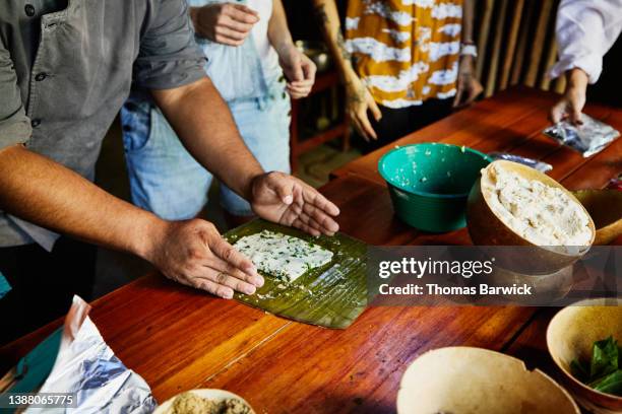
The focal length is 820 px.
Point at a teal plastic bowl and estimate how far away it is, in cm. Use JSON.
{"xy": [432, 183], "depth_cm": 164.6}
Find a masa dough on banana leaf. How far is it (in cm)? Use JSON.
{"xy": [283, 254], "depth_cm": 147.1}
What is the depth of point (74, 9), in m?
1.401
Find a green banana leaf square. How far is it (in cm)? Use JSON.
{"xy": [315, 285], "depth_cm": 140.4}
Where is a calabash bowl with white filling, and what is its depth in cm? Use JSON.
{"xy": [529, 216], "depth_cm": 134.8}
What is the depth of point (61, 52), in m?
1.430
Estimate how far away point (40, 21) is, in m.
1.382
